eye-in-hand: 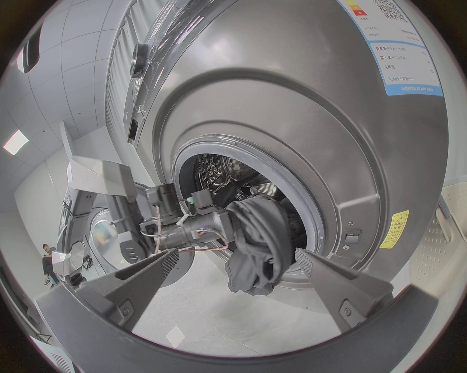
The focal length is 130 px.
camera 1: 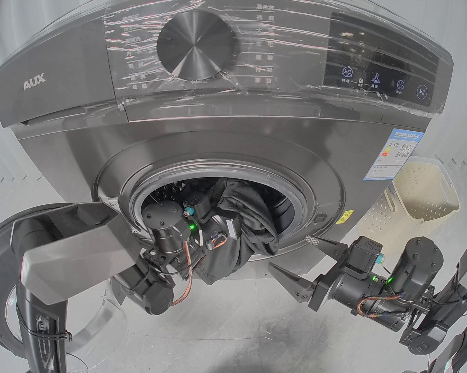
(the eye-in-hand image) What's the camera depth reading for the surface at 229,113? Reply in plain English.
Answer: The surface at 229,113 lies at roughly 11.9 centimeters from the camera.
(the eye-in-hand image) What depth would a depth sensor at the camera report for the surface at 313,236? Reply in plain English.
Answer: From where the picture was taken, the surface at 313,236 is about 13.3 centimeters away.
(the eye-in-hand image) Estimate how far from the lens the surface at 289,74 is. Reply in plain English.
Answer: The camera sees the surface at 289,74 at a depth of 6.8 centimeters.
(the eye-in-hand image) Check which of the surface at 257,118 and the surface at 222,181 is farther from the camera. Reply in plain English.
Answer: Of the surface at 257,118 and the surface at 222,181, the one with the larger depth is the surface at 222,181.
